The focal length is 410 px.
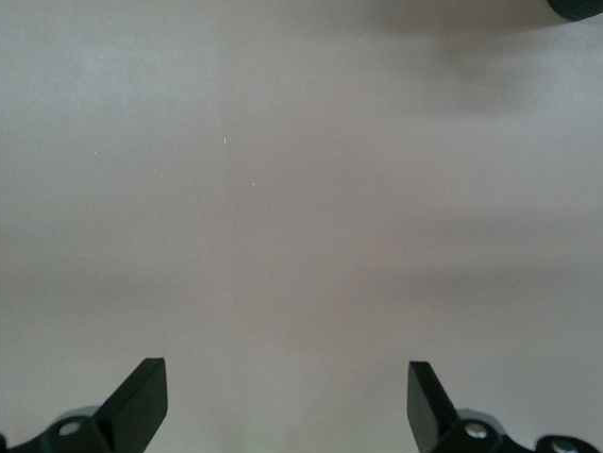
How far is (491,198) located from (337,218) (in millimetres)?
212

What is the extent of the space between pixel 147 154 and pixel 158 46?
0.450 feet

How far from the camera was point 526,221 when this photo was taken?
0.556 m

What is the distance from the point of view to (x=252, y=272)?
58.6 centimetres

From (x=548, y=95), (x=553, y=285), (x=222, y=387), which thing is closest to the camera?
(x=548, y=95)

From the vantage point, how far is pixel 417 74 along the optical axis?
0.514m

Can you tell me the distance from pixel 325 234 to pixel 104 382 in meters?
0.408

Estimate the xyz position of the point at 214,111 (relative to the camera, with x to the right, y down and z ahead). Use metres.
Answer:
(-0.112, -0.149, 0.533)

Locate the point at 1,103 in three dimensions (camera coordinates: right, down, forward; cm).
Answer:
(-38.6, -15.8, 54.0)

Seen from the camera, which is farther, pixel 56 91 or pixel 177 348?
pixel 177 348

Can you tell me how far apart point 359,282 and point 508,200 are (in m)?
0.234

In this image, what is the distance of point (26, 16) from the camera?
513 millimetres

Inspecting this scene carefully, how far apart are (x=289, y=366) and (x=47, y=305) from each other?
0.363 metres

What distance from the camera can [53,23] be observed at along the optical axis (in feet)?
1.686

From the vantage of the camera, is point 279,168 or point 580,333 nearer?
point 279,168

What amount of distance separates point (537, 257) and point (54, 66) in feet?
2.275

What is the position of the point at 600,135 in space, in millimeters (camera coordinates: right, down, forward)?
(397, -121, 525)

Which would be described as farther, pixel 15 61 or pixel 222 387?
pixel 222 387

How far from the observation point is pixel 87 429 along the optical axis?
10.9 cm

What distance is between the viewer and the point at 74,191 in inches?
22.24

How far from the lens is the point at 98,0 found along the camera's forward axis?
1.657 feet

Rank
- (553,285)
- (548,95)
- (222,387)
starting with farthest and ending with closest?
(222,387)
(553,285)
(548,95)

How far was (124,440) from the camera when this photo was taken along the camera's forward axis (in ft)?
0.402
